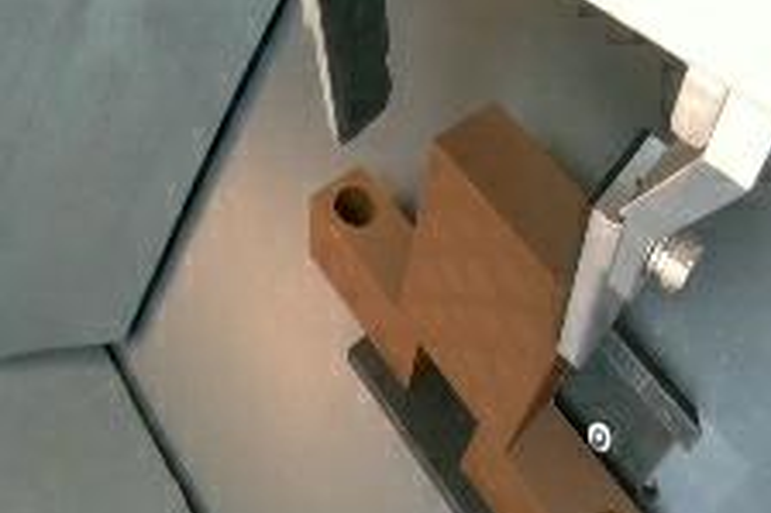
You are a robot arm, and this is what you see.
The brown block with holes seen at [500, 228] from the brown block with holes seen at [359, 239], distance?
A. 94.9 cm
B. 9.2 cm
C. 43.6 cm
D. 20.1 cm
B.
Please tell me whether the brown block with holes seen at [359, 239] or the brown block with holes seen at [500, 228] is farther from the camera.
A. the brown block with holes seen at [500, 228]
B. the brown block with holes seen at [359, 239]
B.
